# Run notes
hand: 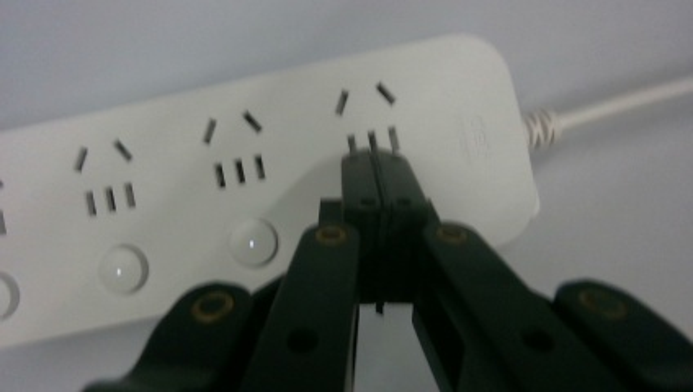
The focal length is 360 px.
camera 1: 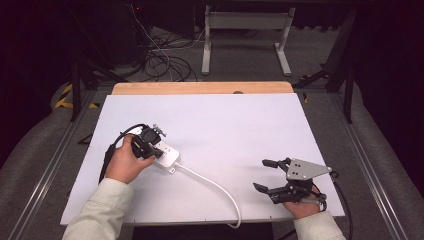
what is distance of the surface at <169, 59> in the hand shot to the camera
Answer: 14.3 cm
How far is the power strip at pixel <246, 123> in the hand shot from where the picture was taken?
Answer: 11.1 cm
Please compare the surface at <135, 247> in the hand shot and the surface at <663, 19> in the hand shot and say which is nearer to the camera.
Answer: the surface at <135, 247> in the hand shot
